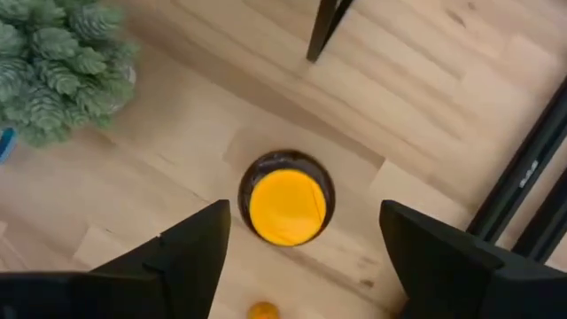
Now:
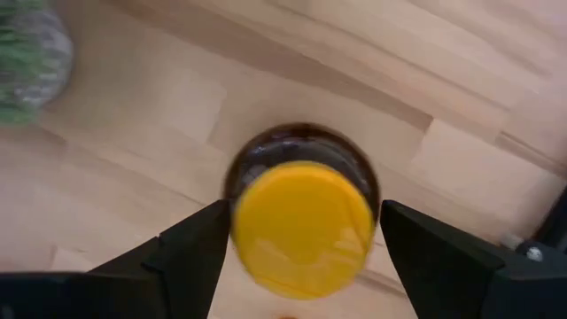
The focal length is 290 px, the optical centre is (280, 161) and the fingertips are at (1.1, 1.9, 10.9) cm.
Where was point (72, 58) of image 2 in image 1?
[134, 87]
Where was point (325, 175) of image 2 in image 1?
[304, 178]
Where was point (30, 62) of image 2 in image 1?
[124, 91]
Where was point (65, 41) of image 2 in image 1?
[134, 76]
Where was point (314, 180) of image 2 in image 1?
[297, 180]
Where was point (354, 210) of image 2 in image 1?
[319, 206]
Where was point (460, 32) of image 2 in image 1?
[404, 103]
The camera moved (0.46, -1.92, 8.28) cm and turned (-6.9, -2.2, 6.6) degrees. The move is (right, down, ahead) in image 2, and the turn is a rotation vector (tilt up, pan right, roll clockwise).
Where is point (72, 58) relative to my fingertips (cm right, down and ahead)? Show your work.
Match in image 1: (134, 87)
Lens distortion: small
Corrected for the turn = (134, 87) rotated by (6.9, 2.2, -6.6) degrees = (133, 68)
Parallax in x = 133 - 72 = 61 px
Pixels from centre = 133 - 280 = -147 px
Depth = (focal length · move right - pixels from centre · move ahead) / parallax = (290 · 0.46 - (-147) · 8.28) / 61 = (133.4 - (-1217.16)) / 61 = 1350.56 / 61 = 22.1 cm
Right of the camera ≈ -16.1 cm
Down from the camera ≈ -7.9 cm
From the fingertips = (right, down, depth) - fingertips = (-16.1, -7.9, 22.1) - (1.1, 1.9, 10.9) = (-17.2, -9.8, 11.2) cm
Would the fingertips close on that exact spot? no
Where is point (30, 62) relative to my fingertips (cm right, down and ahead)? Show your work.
Match in image 1: (124, 91)
Lens distortion: small
Corrected for the turn = (124, 91) rotated by (6.9, 2.2, -6.6) degrees = (124, 73)
Parallax in x = 124 - 30 = 94 px
Pixels from centre = 124 - 280 = -156 px
Depth = (focal length · move right - pixels from centre · move ahead) / parallax = (290 · 0.46 - (-156) · 8.28) / 94 = (133.4 - (-1291.68)) / 94 = 1425.08 / 94 = 15.2 cm
Right of the camera ≈ -13.3 cm
Down from the camera ≈ -5.2 cm
From the fingertips = (right, down, depth) - fingertips = (-13.3, -5.2, 15.2) - (1.1, 1.9, 10.9) = (-14.4, -7.1, 4.3) cm
Would the fingertips close on that exact spot? no
